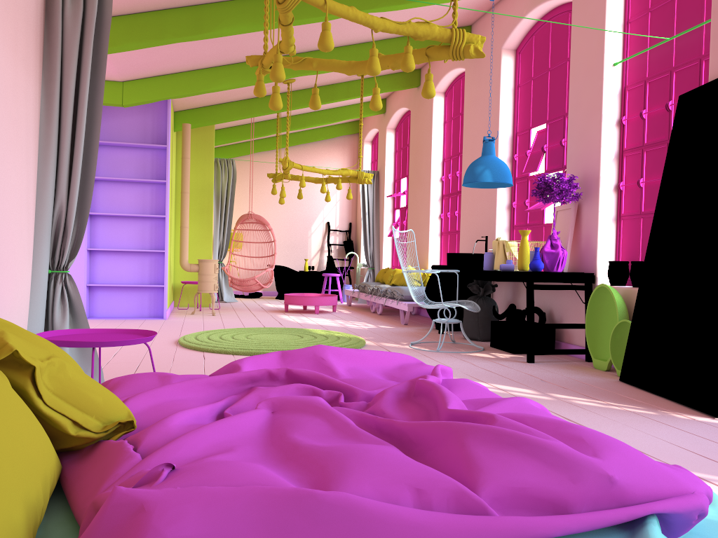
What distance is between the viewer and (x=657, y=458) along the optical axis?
2.85m

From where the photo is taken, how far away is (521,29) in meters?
7.35

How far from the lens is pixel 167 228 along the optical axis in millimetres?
8368

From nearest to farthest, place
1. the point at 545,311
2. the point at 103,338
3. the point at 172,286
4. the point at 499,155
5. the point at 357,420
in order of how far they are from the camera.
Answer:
1. the point at 357,420
2. the point at 103,338
3. the point at 545,311
4. the point at 499,155
5. the point at 172,286

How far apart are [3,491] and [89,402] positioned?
2.09ft

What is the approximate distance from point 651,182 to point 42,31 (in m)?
4.76

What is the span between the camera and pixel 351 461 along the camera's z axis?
1.43 m

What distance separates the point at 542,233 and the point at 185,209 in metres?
5.10

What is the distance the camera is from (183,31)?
5.65m

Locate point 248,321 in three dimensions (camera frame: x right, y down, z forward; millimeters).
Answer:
(-1497, 620, 8432)

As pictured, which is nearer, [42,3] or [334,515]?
[334,515]

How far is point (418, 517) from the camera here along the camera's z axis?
128 cm

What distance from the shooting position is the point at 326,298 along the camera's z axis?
9.91m

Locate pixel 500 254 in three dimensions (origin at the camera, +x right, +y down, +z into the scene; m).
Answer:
(1.49, -0.23, 6.54)

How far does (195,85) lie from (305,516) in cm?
726

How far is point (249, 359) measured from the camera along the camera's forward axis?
2.51m

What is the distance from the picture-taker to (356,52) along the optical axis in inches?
319

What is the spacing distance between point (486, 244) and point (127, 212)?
4806 mm

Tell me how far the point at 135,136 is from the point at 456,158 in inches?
182

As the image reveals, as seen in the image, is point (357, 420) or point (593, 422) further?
point (593, 422)

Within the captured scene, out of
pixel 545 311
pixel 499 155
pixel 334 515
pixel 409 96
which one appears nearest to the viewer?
pixel 334 515

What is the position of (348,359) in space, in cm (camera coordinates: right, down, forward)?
(-4, 36, 270)

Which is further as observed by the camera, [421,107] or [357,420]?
[421,107]
